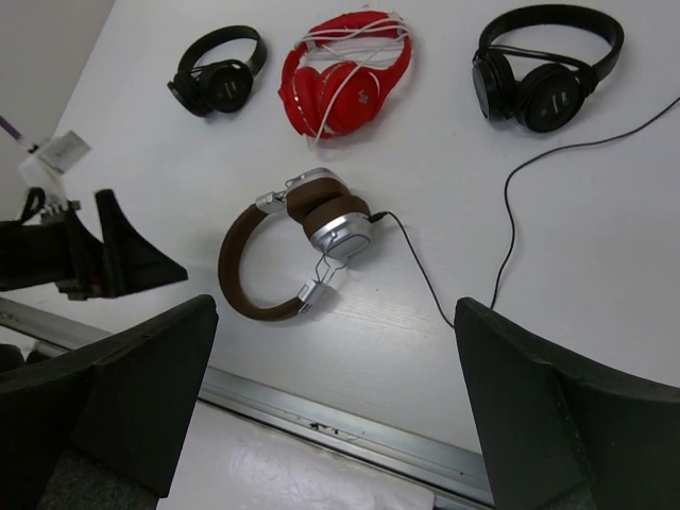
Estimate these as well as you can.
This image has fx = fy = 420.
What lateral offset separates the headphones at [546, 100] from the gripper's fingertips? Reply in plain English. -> Roughly 20.6 cm right for the headphones at [546, 100].
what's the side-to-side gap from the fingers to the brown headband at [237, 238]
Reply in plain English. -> Should be 14.0 cm left.
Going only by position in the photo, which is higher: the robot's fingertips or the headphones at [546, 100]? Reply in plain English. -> The headphones at [546, 100] is higher in the photo.
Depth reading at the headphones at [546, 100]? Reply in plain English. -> The camera is 42.5 cm from the headphones at [546, 100].
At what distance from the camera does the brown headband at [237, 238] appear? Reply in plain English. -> It's about 53.5 cm away.
